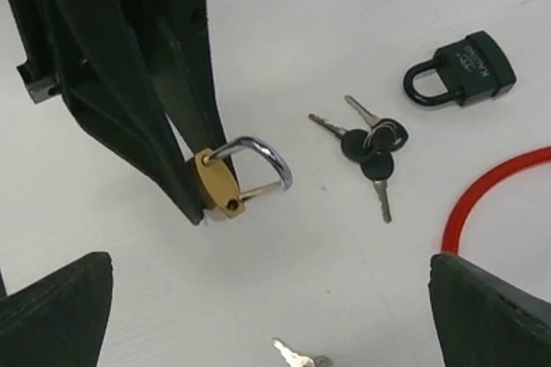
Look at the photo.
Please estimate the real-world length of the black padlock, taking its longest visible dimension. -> 0.088 m
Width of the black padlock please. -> 0.052 m
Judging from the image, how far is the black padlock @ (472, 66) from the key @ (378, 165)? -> 0.119 m
